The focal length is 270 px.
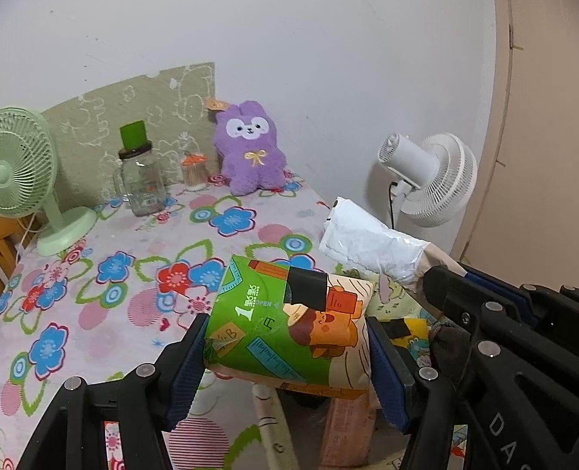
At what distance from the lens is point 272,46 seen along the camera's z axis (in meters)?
0.511

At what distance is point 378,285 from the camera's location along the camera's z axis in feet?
0.717

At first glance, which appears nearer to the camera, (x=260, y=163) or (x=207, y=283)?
(x=207, y=283)

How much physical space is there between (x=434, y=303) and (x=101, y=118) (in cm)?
67.4

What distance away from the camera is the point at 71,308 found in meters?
0.284

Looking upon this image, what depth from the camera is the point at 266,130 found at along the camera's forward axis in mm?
536

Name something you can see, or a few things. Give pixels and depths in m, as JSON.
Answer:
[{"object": "desk", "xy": [117, 293], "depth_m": 0.315}]

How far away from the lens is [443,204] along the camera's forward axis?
58.4 cm

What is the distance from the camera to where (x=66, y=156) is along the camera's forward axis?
455 mm

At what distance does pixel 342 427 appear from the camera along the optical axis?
155mm

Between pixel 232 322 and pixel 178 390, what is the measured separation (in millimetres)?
38

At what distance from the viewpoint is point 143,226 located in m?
0.454

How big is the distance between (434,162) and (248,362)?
71.6 centimetres

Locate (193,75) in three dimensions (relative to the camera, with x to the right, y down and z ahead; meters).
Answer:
(-0.211, -0.361, 0.491)

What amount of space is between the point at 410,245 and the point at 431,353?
4.57 inches

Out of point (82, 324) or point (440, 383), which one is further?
point (82, 324)

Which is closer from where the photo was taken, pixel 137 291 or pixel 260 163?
pixel 137 291

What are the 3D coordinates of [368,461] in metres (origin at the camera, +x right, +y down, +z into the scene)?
(0.065, 0.180, 0.150)
